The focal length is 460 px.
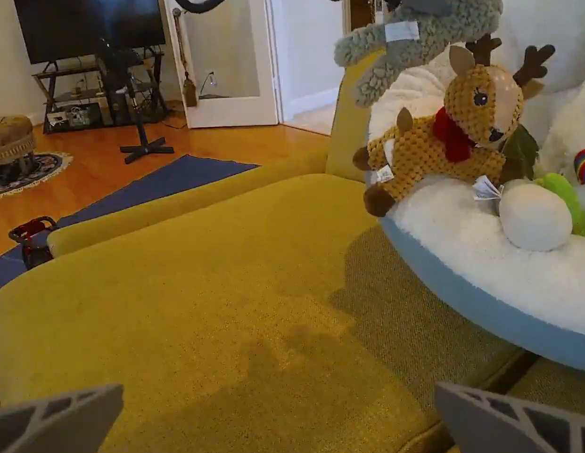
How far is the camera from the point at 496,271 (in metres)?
0.359

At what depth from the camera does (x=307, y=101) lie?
12.727 feet

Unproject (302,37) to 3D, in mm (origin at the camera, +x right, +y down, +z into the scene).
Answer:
(81, -1490, 3634)

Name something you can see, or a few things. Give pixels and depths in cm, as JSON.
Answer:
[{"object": "grey fuzzy animal", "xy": [427, 29], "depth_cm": 37.9}]

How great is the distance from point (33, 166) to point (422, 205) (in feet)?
12.013

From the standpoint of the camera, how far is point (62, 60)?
14.155 feet

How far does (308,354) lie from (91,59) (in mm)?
4611

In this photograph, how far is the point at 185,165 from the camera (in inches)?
116.99

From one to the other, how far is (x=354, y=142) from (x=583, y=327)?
2.204 ft

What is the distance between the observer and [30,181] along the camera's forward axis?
10.431 ft

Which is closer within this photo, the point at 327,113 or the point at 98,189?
the point at 98,189

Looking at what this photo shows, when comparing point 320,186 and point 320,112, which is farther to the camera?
point 320,112

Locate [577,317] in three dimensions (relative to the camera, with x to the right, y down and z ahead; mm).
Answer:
(207, 64, 316)

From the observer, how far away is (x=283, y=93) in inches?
145.06

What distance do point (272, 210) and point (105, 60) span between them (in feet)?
12.541

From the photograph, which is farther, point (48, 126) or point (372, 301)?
point (48, 126)

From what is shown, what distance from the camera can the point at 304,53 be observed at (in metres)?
3.695

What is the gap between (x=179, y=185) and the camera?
2.674 m
